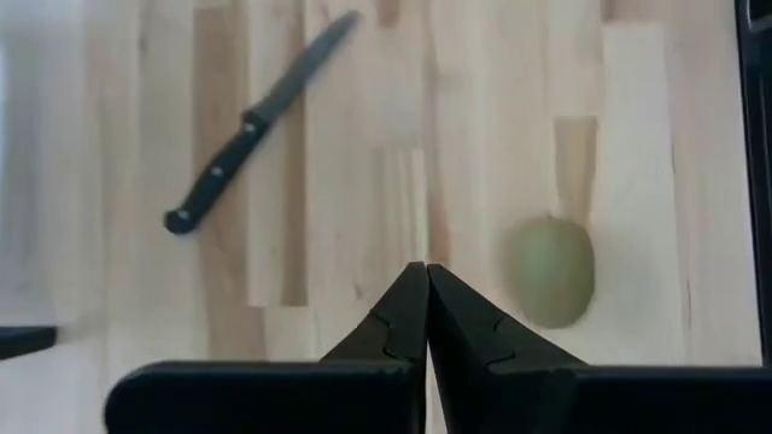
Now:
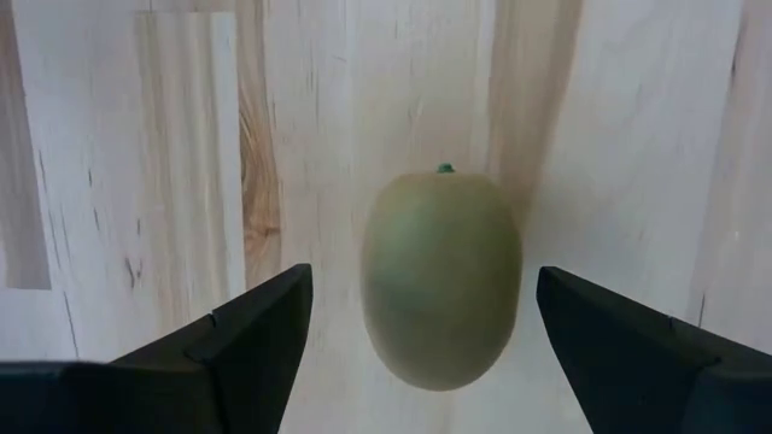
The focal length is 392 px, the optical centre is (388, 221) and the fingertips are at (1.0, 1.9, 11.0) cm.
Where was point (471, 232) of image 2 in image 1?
[574, 250]
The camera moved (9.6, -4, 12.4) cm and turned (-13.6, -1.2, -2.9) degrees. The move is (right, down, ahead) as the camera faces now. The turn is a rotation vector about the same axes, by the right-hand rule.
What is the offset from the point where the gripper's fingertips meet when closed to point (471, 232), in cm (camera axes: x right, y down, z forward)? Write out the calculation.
Same point in image 1: (574, 250)
Lens distortion: small
With the camera's turn undone = (574, 250) rotated by (13.6, 1.2, 2.9) degrees = (586, 166)
Parallax in x = 586 - 471 = 115 px
Pixels from centre = 586 - 388 = 198 px
Depth = (focal length * move right - pixels from centre * move ahead) / parallax = (392 * 9.6 - 198 * 12.4) / 115 = (3763.2 - 2455.2) / 115 = 1308 / 115 = 11.4 cm
Right of the camera = (x - centre x) * depth / focal length = (471 - 388) * 11.4 / 392 = 2.4 cm
Down from the camera = (y - centre y) * depth / focal length = (232 - 221) * 11.4 / 392 = 0.3 cm
From the fingertips = (right, down, depth) - fingertips = (2.4, 0.3, 11.4) - (1.0, 1.9, 11.0) = (1.4, -1.6, 0.4) cm
Is that point where the fingertips would close? maybe
